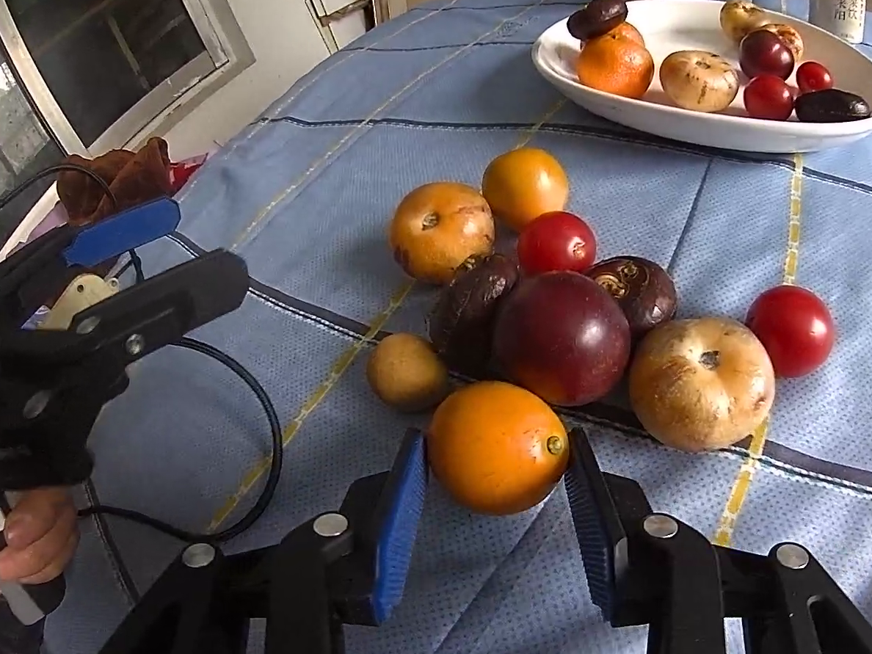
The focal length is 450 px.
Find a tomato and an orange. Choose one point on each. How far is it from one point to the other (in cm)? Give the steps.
Tomato: pixel (790, 321), depth ~ 12.1 cm
Orange: pixel (496, 443), depth ~ 10.8 cm
Offset across the image ~ 9.7 cm
Depth offset = 12.1 - 10.8 = 1.3 cm
Straight-line distance = sqrt(offset across the image**2 + depth offset**2) = sqrt(9.7**2 + 1.3**2) = 9.8 cm
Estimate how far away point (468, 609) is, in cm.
11.2
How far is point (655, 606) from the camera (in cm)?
6.3
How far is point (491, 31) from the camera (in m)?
0.42
